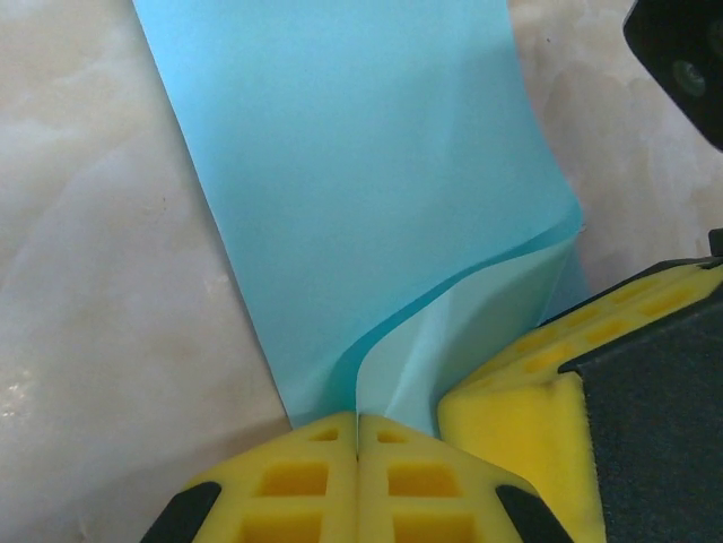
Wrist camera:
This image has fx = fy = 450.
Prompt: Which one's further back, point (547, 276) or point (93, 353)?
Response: point (547, 276)

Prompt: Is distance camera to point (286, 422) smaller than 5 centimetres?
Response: no

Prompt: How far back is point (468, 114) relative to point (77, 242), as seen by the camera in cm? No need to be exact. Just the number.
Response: 4

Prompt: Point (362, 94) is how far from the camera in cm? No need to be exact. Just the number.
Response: 10

